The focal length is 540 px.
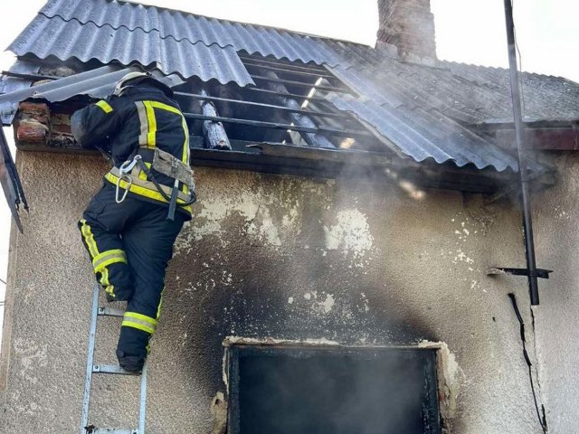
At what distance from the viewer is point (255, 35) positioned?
6899mm

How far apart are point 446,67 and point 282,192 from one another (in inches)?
177

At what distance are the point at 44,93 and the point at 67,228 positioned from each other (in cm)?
88

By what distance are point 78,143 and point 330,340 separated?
2.16 m

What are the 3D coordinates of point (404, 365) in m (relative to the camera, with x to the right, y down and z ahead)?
(0.87, 1.13, 4.08)

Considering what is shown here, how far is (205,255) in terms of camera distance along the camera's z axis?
12.3ft

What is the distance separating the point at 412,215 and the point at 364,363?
121 centimetres

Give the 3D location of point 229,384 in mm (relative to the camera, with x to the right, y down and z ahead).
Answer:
(-399, 1113, 3575)

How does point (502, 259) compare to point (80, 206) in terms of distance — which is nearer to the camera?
point (80, 206)

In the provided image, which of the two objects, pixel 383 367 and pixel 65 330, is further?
pixel 383 367

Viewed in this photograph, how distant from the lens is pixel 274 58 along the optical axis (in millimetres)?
6004

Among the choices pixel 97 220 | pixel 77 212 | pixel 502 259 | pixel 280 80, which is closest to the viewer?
pixel 97 220

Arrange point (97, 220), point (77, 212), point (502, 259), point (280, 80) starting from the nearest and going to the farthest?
point (97, 220) → point (77, 212) → point (502, 259) → point (280, 80)

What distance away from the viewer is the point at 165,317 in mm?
3546

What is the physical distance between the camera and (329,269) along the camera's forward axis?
399 cm

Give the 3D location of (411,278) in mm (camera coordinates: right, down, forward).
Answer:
(935, 469, 4139)

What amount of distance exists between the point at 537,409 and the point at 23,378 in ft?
11.9

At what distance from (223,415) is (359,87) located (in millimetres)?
3545

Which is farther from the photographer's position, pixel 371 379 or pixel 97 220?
pixel 371 379

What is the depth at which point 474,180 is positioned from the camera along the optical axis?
4.16 meters

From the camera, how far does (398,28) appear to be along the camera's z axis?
7689 millimetres

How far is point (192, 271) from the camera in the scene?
12.1 feet

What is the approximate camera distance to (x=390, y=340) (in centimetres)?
397
